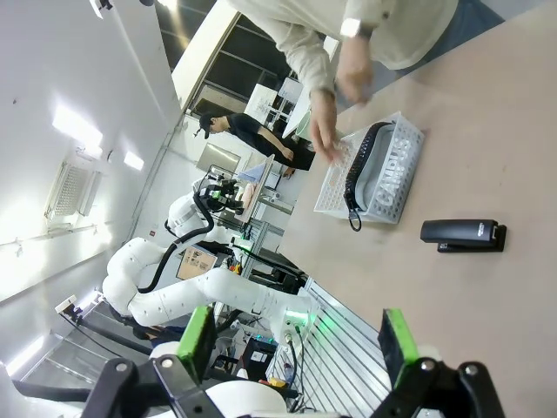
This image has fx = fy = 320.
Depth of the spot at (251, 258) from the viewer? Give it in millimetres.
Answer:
2506
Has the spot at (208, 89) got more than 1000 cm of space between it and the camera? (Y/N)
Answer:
N.
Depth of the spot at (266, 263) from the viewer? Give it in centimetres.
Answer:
252.2
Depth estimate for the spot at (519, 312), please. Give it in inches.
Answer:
10.2
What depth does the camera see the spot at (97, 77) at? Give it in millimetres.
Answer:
2264
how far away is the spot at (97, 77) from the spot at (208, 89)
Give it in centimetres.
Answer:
396.0
